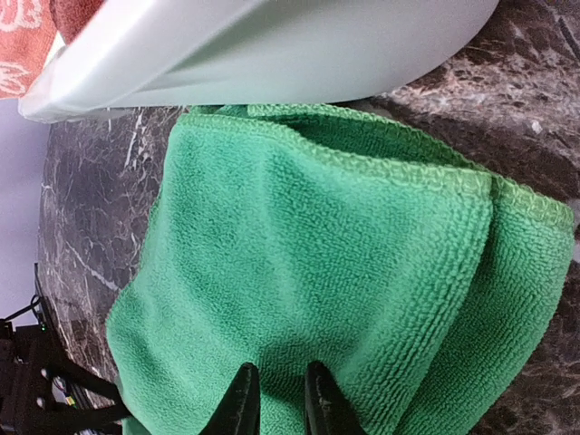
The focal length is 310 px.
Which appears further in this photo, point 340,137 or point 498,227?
point 340,137

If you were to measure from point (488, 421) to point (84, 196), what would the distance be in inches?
12.94

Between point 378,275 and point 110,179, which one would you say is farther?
point 110,179

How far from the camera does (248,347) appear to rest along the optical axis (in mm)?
100

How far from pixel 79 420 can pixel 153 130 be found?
18.0 centimetres

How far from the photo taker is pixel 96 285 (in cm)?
23.4

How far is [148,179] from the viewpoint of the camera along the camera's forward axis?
173 millimetres

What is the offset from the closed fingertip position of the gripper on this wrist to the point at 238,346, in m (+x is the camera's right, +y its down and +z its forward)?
(-0.015, -0.007, 0.008)

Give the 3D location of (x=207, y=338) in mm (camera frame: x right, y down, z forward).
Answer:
(-28, 46, 110)

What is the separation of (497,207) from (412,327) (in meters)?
0.035

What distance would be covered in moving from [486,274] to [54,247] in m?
0.476

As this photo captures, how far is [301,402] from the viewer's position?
8.7 cm

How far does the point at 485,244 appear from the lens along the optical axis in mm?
63

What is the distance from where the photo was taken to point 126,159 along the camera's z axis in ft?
0.643

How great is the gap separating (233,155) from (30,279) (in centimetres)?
69.5

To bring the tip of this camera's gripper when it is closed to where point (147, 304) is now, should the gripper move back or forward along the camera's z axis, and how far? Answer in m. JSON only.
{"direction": "forward", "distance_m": 0.043}

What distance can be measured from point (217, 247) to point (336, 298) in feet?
0.159

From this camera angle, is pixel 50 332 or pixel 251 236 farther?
pixel 50 332

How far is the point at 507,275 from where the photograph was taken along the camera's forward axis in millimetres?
60

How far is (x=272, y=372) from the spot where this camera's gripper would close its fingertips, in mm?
3

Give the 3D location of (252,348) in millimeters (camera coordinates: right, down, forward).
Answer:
(-10, 44, 99)

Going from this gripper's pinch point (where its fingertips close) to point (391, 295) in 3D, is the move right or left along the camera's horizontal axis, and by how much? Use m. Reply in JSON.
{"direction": "right", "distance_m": 0.027}

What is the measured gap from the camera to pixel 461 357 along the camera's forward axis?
6.5 centimetres

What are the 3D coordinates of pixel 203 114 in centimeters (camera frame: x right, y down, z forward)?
(-3.0, -3.9, 11.1)

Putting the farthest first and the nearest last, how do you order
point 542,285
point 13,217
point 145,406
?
point 13,217
point 145,406
point 542,285

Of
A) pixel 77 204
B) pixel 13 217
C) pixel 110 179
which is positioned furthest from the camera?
pixel 13 217

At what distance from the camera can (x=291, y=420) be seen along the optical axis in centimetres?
8.7
